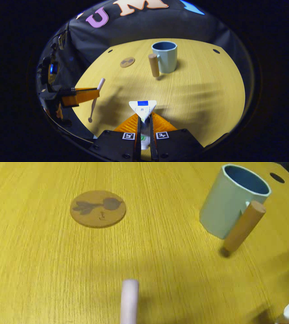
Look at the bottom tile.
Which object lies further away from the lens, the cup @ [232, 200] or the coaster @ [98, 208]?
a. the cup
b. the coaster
b.
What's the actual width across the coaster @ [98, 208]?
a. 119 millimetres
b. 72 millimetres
b.
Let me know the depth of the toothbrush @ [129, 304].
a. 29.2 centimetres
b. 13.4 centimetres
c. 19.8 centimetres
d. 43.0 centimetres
b.
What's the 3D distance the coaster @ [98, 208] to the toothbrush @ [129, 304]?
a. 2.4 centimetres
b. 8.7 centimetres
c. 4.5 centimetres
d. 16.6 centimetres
d.
